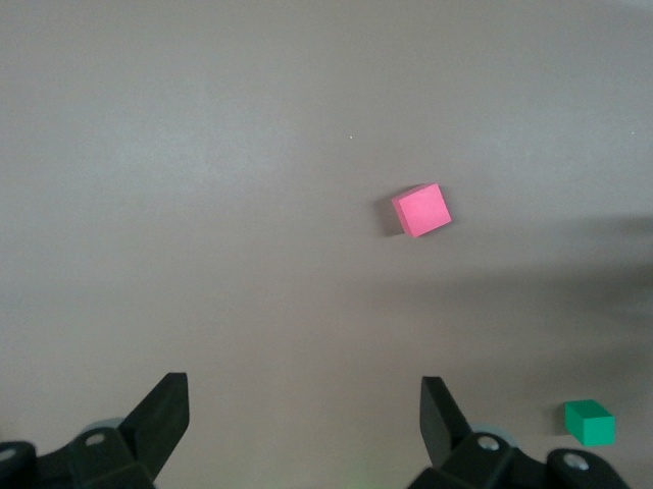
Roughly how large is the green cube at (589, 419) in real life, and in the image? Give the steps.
Actual span: about 7.2 cm
Edges: (589, 399), (591, 445)
Span in the image = sqrt((591 - 589)^2 + (445 - 399)^2) = 46 px
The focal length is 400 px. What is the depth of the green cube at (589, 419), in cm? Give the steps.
Distance = focal length * actual span / span in the image = 400 * 7.2 / 46 = 62.6 cm
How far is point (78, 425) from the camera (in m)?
0.670
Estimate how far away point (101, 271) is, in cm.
62.9
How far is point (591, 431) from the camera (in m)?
0.628
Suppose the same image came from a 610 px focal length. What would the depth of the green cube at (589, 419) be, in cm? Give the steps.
Distance = focal length * actual span / span in the image = 610 * 7.2 / 46 = 95.5 cm
